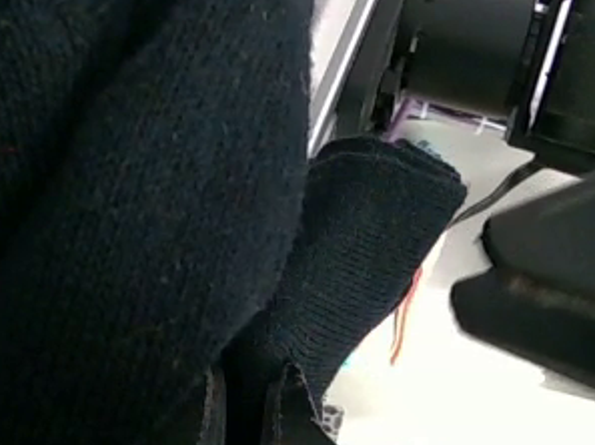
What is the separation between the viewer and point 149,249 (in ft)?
0.32

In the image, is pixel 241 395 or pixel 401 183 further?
pixel 401 183

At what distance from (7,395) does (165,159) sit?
3.5 centimetres

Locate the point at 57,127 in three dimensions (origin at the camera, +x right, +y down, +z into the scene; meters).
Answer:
(-0.029, -0.011, 0.094)

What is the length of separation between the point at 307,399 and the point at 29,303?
4.5cm

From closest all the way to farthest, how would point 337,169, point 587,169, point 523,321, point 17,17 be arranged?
point 17,17 → point 337,169 → point 523,321 → point 587,169

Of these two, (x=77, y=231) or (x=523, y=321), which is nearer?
(x=77, y=231)

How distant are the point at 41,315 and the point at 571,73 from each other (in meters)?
0.31

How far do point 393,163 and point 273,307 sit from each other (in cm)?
3.9

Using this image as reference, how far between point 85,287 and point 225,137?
0.03 meters

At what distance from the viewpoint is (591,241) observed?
0.508 feet

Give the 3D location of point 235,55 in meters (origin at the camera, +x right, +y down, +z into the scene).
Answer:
(-0.008, -0.022, 0.108)

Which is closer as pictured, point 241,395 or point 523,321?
point 241,395

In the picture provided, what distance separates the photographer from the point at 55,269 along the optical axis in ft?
0.30

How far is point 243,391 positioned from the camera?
12.1 cm

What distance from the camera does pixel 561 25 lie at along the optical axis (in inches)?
14.29

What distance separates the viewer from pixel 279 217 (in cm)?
11.7

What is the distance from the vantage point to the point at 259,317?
14.5 centimetres

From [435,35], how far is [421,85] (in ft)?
0.08

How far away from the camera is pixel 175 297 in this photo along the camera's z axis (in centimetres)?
10.0

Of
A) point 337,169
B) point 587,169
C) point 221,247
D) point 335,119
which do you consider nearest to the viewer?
point 221,247

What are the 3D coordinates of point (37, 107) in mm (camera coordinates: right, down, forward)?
(-30, -13, 90)

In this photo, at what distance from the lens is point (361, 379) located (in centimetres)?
87.5
